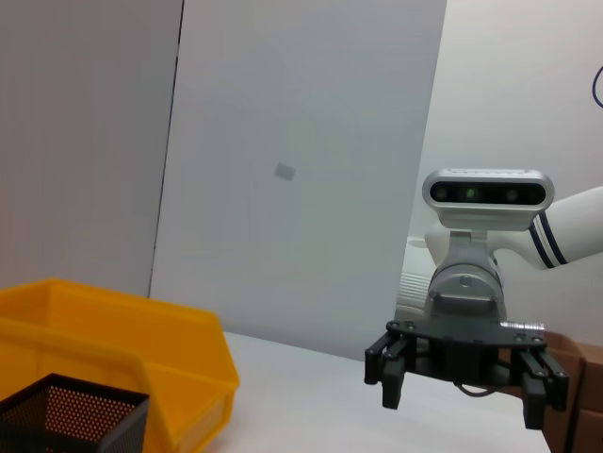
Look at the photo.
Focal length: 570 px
Depth reading at the pen holder at (67, 415)?
Options: 39cm | 20cm | 74cm | 141cm
39cm
Give the range difference of the point at (560, 24) relative to the trash can at (114, 350).
Options: 108cm | 212cm
212cm
Compare the point at (416, 262) with the point at (238, 297): which one is closer to the camera?
Options: the point at (416, 262) | the point at (238, 297)
the point at (238, 297)
Is the point at (143, 232) nearer than 50cm to the camera or not?
Options: Yes | No
No
What is the distance between the camera and the point at (155, 313)?
Options: 30cm | 56cm
56cm
Tell me the distance from the camera to the point at (467, 101).
Options: 135cm | 35cm | 69cm | 266cm
266cm
More than 200cm between the camera and the point at (45, 163)?
Options: No | Yes
No
Could you tell me how far apart the pen holder at (67, 415) and the point at (560, 24) really are?
Options: 615cm | 409cm | 272cm | 181cm
272cm
